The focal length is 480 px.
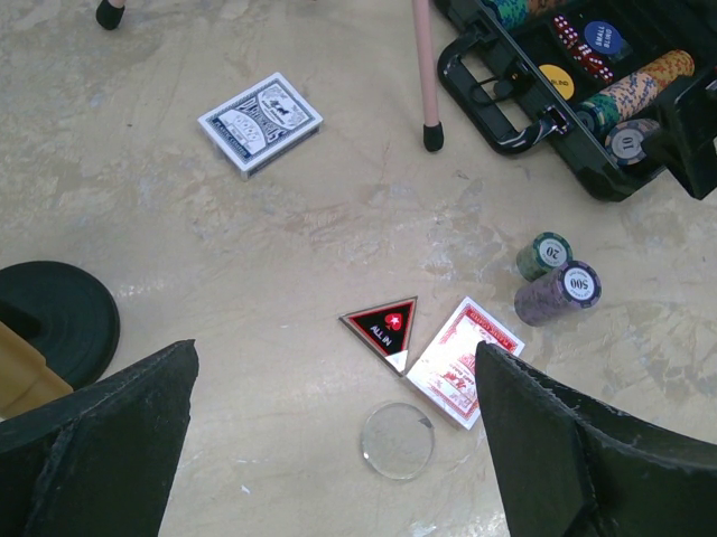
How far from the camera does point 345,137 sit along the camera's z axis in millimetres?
461

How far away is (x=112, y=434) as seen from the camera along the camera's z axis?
0.094 meters

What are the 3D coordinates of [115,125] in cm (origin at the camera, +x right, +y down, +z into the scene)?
(-21.2, -12.5, 42.0)

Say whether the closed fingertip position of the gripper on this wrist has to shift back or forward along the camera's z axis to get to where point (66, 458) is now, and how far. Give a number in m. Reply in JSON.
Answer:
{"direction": "back", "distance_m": 0.069}

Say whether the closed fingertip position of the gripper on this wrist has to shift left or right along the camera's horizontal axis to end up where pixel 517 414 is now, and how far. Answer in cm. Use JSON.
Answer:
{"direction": "right", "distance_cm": 4.4}

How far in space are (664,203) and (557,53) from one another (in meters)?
0.203

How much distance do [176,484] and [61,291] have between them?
0.165m

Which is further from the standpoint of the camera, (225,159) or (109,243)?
(225,159)

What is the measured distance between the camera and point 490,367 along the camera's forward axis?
13.2 cm

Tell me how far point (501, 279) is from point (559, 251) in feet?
0.184

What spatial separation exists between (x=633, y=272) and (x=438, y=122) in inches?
9.62

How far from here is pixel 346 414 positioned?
378mm

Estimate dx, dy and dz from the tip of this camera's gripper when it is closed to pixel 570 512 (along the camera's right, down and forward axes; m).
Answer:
(0.044, 0.017, -0.065)

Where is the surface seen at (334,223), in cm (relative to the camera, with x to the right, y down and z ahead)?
(-2.1, -4.0, 42.9)

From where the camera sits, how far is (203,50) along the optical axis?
1.517 feet

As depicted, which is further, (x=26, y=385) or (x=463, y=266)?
(x=463, y=266)

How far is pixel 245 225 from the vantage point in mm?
413

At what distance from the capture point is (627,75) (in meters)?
0.536

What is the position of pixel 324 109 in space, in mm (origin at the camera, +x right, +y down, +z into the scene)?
(-33, -154, 467)

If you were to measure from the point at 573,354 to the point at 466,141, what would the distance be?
0.229 meters

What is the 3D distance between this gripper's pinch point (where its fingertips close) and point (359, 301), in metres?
0.262

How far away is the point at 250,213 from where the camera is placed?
16.44 inches

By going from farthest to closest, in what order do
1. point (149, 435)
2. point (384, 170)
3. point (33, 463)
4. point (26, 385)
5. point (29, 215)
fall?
point (384, 170)
point (29, 215)
point (26, 385)
point (149, 435)
point (33, 463)

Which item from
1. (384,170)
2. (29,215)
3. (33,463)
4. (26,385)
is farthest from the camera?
(384,170)

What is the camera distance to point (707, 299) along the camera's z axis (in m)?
0.481

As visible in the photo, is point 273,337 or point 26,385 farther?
point 273,337

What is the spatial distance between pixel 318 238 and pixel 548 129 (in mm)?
249
